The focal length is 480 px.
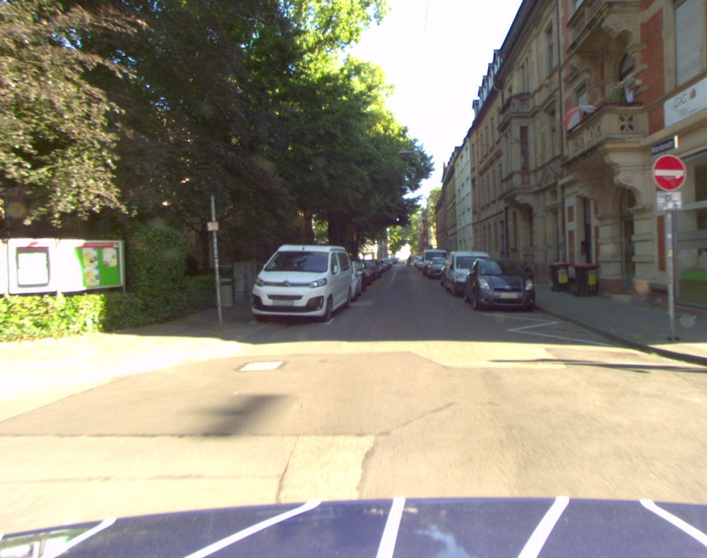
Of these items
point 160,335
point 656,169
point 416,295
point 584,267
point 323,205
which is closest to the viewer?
point 656,169

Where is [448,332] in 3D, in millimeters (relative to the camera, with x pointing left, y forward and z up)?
(-2067, 10080, -1118)

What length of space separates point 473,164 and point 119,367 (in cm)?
3617

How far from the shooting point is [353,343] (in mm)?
9659

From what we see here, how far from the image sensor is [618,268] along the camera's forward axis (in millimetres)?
13649

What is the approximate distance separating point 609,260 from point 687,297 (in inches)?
145

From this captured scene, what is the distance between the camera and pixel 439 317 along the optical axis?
12561mm

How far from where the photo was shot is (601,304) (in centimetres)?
1297

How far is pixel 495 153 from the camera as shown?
1158 inches

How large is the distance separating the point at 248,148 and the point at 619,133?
10592 millimetres

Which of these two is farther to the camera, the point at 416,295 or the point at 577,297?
the point at 416,295

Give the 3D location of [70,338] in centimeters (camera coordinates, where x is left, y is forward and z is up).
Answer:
(566, 1053, -119)

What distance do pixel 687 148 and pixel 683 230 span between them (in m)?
1.90

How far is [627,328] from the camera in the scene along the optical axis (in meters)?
9.20

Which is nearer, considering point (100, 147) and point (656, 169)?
point (656, 169)

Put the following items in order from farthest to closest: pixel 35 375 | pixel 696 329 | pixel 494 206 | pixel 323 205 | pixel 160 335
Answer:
pixel 494 206 > pixel 323 205 > pixel 160 335 > pixel 696 329 > pixel 35 375

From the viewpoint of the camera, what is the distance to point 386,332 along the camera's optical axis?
10723 millimetres

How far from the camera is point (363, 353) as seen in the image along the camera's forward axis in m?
8.48

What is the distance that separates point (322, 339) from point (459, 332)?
286cm

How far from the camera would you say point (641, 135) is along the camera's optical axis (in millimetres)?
11299

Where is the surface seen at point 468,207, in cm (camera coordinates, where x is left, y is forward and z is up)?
(-1097, 4373, 668)

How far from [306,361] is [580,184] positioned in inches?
423
